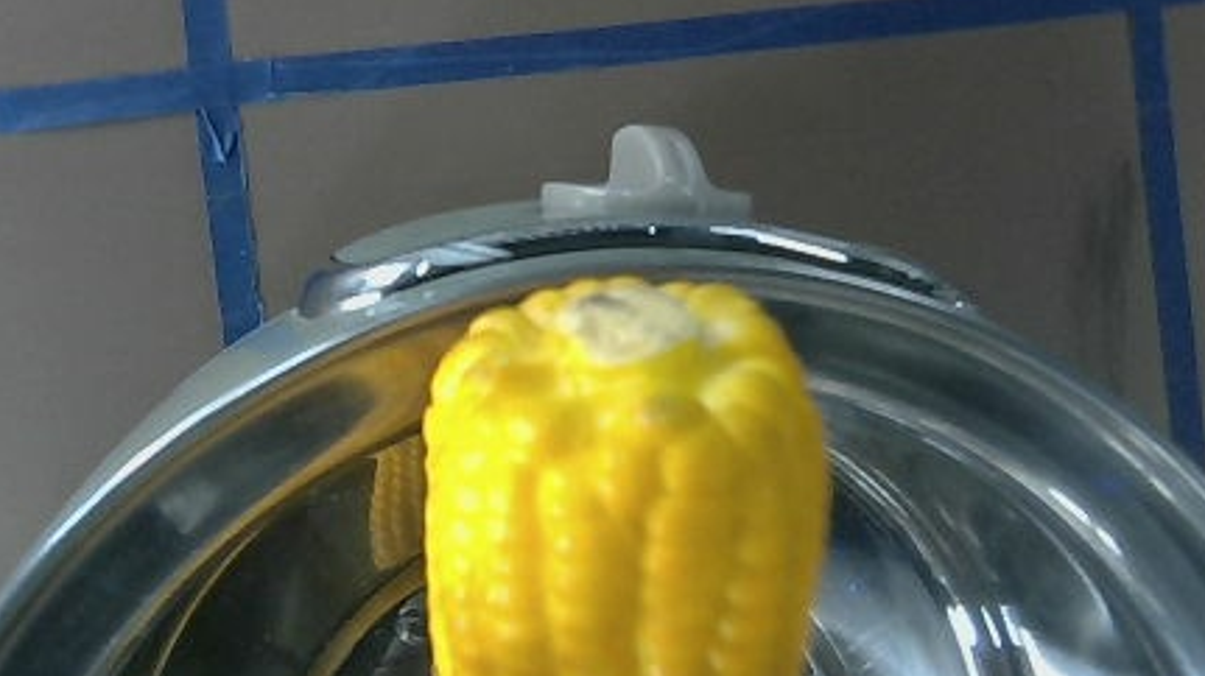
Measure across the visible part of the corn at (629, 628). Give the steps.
True span ≈ 4.9 cm
Opposite edges: (431, 628), (806, 628)
Span in pixels = 806 − 431 = 375 px
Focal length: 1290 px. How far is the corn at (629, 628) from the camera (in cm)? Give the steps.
Distance = focal length × true span / span in pixels = 1290 × 4.9 / 375 = 16.9 cm
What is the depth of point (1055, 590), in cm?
23.9
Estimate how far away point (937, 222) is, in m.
0.335
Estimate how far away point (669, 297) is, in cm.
18.1
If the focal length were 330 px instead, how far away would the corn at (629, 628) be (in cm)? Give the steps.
Distance = focal length × true span / span in pixels = 330 × 4.9 / 375 = 4.3 cm
